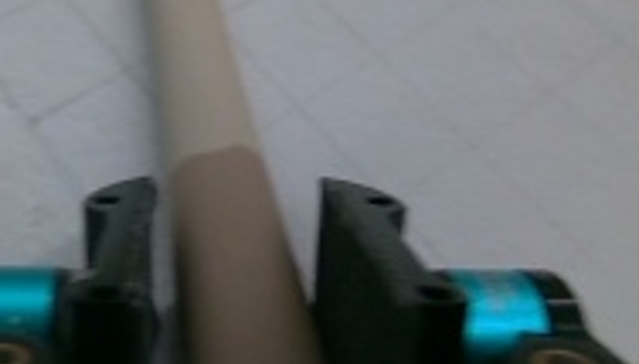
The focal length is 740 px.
Camera distance of the handle at pixel (205, 120)? Roughly is fine. Don't use digits. eleven centimetres
What's the camera's distance to the spot at (134, 236)? Roughly is fine. Don't use digits. eight centimetres
Work out how far the handle at pixel (205, 120) is from the spot at (358, 28). Roughly is fine. Don't use digits. five centimetres
For the log: distance between the spot at (103, 348) and the spot at (637, 301)? Roughly is fine. Don't use digits. nine centimetres
quick check: the spot at (209, 328) or the spot at (103, 348) closer to cam? the spot at (103, 348)
The spot at (637, 301) — depth? Roughly is fine. Don't use digits. thirteen centimetres
If I drew a straight line from the spot at (256, 195) to the spot at (134, 236), how long would it be? Roughly is fine. Don't use digits. three centimetres
